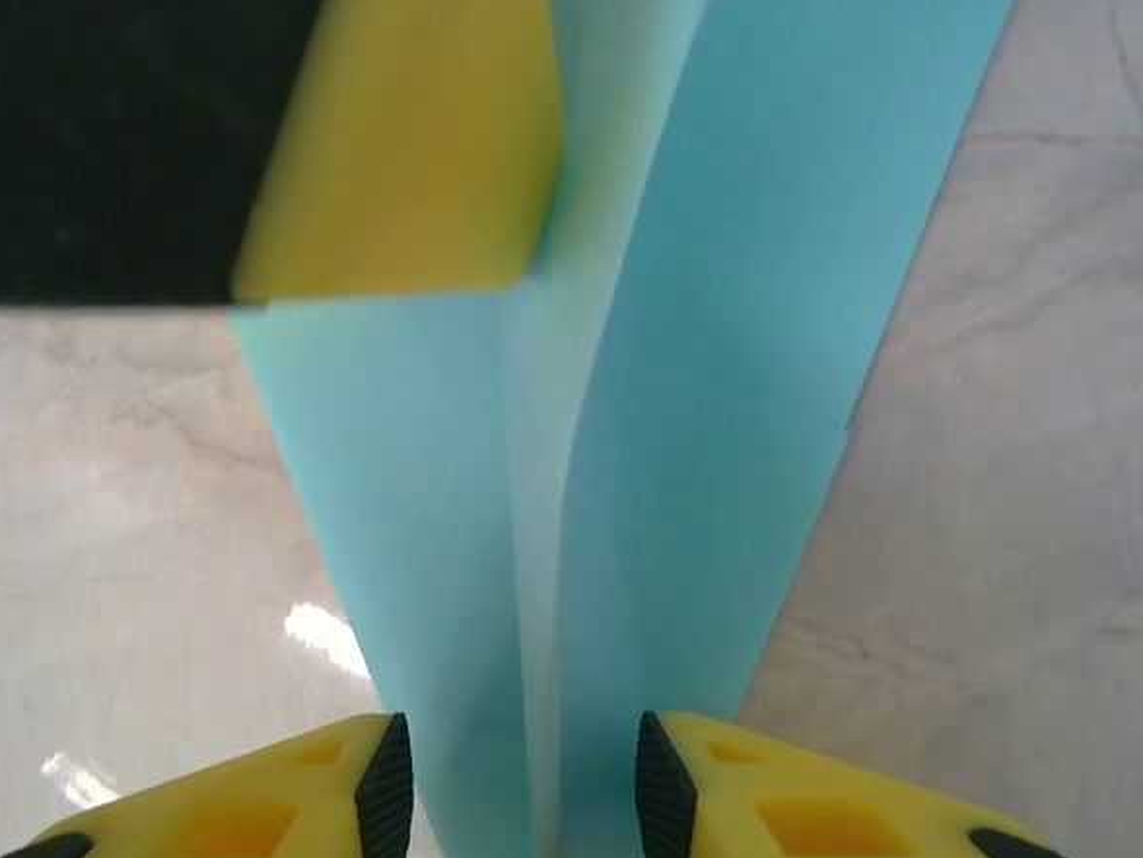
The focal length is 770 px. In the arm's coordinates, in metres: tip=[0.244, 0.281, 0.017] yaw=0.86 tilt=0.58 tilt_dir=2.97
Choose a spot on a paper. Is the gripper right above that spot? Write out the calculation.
Paper: at (735, 345)
Spot straight below the gripper: (543, 732)
Gap right in the picture ≈ 0.026 m
Gap up in the picture ≈ 0.050 m
Picture right, in the arm's axes = (cos(yaw), sin(yaw)) = (cos(0.86), sin(0.86)) = (0.652, 0.758)
Picture up, in the arm's axes = (-sin(yaw), cos(yaw)) = (-0.758, 0.652)
Move = gap right × picture right + gap up × picture up = 0.026 × (0.652, 0.758) + 0.050 × (-0.758, 0.652) = (-0.021, 0.052) m
Target = tip + move = (0.244, 0.281) + (-0.021, 0.052) = (0.223, 0.333) m
Length of the move = √((-0.021)² + 0.052²) = 0.056 m
Lined up (within 0.02 m)? 0.056 ≥ 0.02, so no
